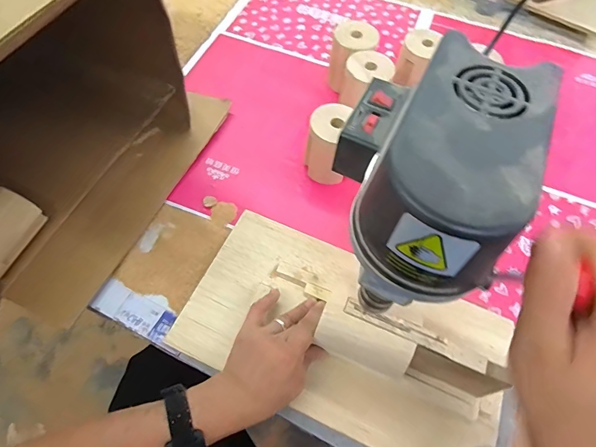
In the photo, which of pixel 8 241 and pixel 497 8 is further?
pixel 497 8

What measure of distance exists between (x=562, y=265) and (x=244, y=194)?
0.472 m

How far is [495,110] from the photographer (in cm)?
22.9

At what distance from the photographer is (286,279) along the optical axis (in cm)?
50.7

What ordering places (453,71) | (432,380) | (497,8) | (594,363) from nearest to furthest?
(594,363)
(453,71)
(432,380)
(497,8)

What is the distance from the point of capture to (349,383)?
45.0 centimetres

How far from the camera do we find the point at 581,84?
78.4cm

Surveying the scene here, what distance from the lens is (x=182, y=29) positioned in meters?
0.802

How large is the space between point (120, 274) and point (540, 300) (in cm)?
48.5

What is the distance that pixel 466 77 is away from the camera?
242 mm

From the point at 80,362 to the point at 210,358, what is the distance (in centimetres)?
85.8

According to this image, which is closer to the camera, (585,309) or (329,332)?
(585,309)

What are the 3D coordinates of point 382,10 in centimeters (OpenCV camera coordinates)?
(19.0, -48.2, 88.0)

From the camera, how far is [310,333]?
41.6cm

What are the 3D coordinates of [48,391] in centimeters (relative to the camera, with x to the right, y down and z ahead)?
(-69.3, 46.7, 105.9)

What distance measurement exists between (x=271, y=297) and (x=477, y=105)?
321 mm

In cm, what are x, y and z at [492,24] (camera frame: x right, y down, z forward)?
(43.2, -44.1, 86.9)

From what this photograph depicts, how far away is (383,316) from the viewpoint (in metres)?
0.404

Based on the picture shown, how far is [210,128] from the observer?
0.654m

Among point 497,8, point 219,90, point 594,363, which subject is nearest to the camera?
point 594,363

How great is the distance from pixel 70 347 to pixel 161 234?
0.779 m

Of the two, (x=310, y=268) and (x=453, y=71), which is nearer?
(x=453, y=71)

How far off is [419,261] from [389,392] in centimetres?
30.1
